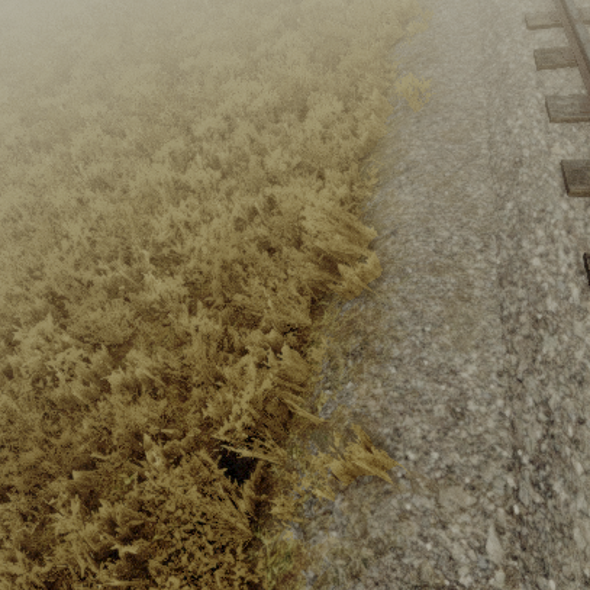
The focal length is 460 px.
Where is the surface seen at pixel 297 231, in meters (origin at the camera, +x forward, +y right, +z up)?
(4.76, 0.02, 0.67)

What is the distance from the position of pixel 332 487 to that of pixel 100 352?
251 cm

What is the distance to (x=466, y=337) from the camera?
3.50 m

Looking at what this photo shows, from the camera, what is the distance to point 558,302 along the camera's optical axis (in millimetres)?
3406

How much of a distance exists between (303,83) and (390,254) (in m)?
3.91

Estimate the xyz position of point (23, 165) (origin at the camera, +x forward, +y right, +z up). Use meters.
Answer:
(7.01, -4.28, 2.05)

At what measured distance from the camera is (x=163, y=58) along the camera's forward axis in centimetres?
874

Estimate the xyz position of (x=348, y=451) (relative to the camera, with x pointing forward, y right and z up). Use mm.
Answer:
(2892, 318, -942)

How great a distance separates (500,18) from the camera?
685 cm

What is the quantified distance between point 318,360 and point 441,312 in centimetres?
105

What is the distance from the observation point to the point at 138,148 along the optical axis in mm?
7038

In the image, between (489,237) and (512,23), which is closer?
(489,237)

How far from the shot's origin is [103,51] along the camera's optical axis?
9368 mm

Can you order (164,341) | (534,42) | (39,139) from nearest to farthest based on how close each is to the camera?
(164,341) < (534,42) < (39,139)

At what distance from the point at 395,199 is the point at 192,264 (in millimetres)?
2164

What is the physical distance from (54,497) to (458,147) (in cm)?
506

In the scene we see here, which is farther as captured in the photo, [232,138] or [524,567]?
[232,138]

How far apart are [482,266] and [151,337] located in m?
3.17

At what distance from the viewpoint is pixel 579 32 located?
218 inches

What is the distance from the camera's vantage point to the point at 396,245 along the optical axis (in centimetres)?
430

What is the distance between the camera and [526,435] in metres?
2.93

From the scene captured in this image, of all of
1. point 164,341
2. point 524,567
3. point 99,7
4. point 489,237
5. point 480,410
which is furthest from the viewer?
point 99,7

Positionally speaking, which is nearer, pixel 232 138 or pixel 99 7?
pixel 232 138
